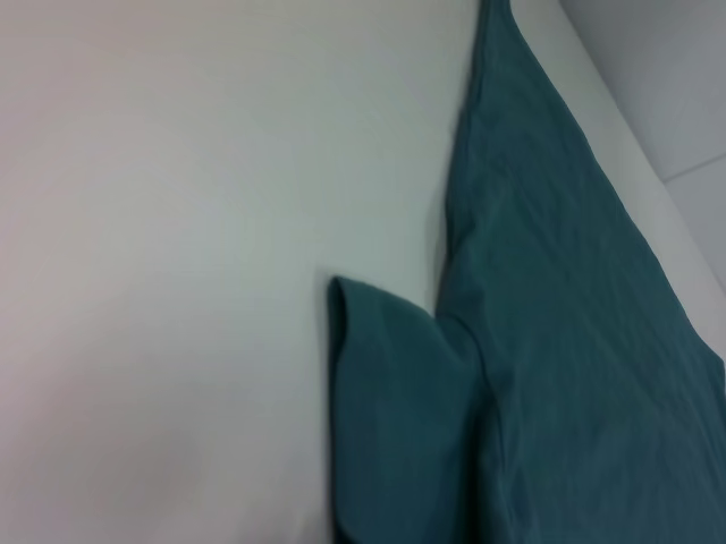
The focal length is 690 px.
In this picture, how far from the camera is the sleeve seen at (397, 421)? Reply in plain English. As far as I can tell, the sleeve seen at (397, 421) is 24.9 cm from the camera.
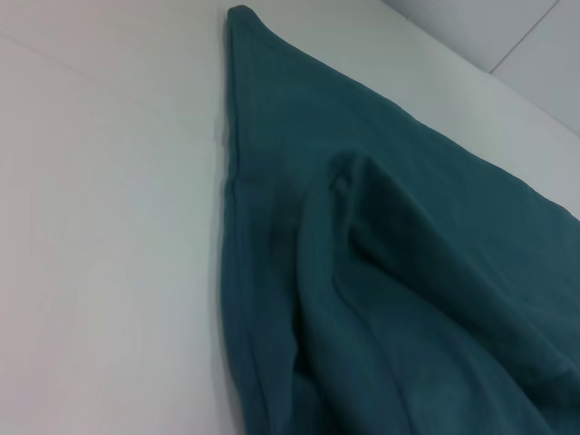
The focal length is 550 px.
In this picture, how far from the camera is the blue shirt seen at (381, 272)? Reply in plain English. As far as I can tell, the blue shirt seen at (381, 272) is 31.9 cm from the camera.
